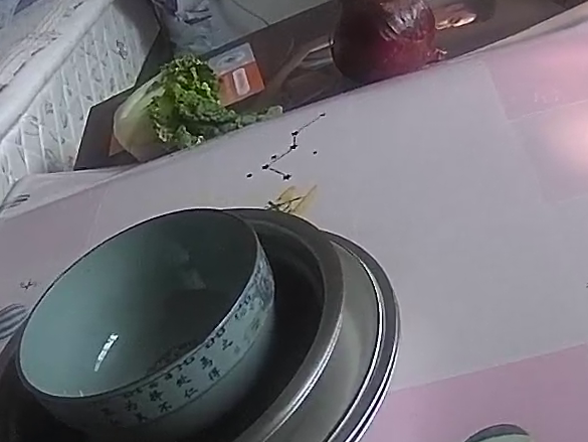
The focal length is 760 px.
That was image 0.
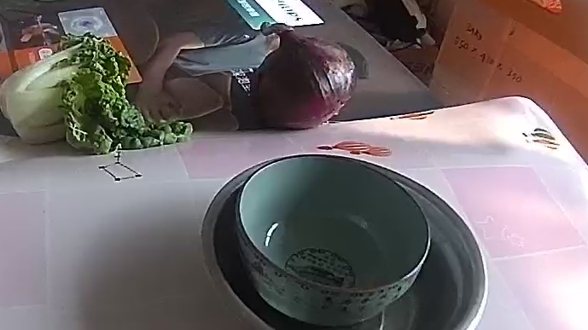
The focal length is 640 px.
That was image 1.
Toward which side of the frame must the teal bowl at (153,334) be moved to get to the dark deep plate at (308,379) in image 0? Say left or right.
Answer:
right
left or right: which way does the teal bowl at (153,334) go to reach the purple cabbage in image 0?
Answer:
right
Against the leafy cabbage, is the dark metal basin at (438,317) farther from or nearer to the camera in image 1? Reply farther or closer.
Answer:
closer
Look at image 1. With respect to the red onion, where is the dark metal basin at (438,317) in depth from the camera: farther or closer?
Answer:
closer
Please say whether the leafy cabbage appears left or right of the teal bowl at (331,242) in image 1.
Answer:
left
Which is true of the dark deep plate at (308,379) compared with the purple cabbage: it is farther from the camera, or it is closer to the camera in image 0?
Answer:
closer
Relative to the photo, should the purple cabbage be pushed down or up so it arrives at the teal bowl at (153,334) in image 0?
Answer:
down
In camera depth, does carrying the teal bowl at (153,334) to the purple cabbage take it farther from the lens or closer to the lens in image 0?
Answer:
farther
